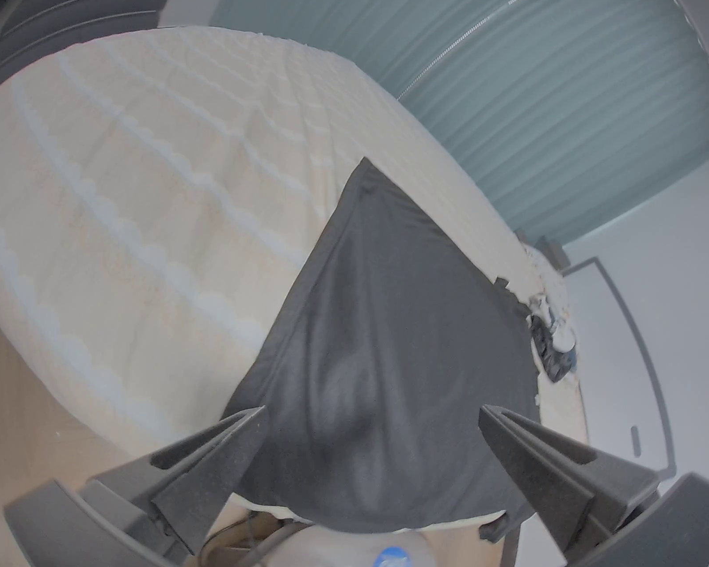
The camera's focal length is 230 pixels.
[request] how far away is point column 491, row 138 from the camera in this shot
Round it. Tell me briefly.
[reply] From the lens, point column 491, row 138 is about 118cm away.
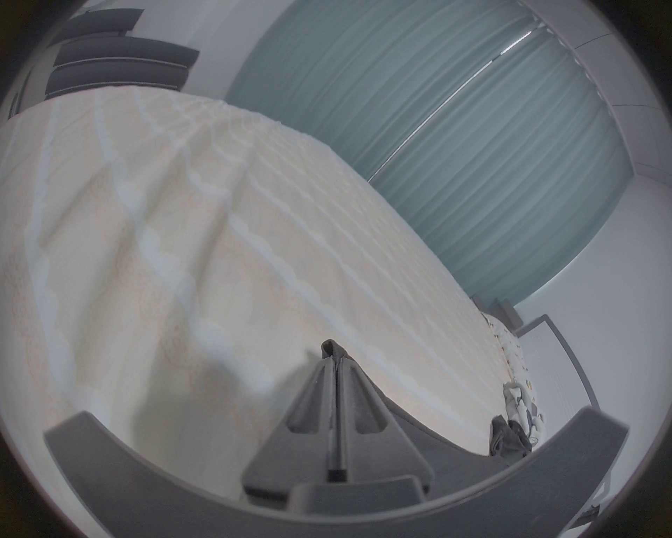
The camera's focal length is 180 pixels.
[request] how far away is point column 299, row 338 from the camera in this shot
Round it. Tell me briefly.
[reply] From the lens, point column 299, row 338 is about 12cm away.
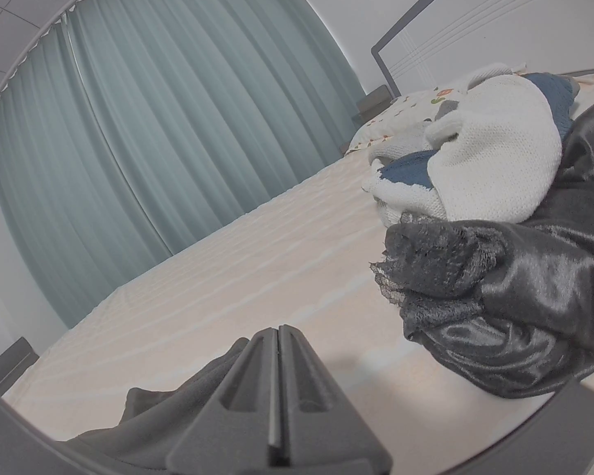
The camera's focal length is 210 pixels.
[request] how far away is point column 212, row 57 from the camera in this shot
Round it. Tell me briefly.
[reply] From the lens, point column 212, row 57 is about 97cm away.
